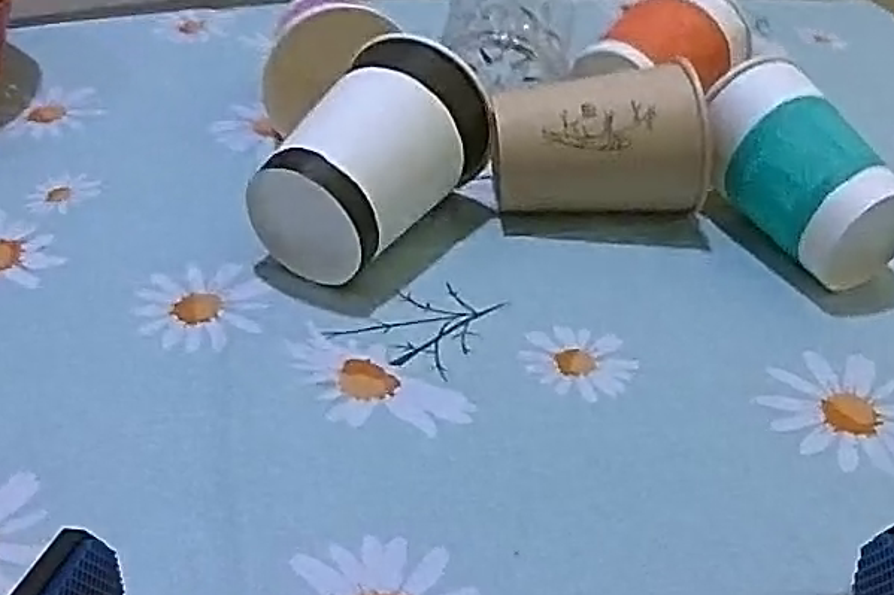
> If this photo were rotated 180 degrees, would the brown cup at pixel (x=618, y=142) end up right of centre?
no
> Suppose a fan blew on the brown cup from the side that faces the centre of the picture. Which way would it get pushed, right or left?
right
